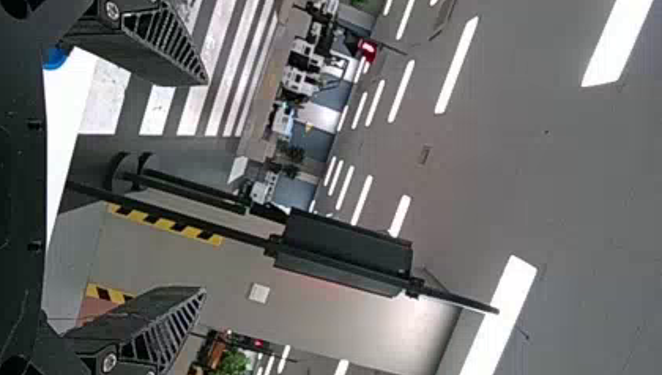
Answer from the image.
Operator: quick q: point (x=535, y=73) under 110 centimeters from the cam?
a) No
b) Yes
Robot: a
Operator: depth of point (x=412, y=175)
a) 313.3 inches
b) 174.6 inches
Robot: b
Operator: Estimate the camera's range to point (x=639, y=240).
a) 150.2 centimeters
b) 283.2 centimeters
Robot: a
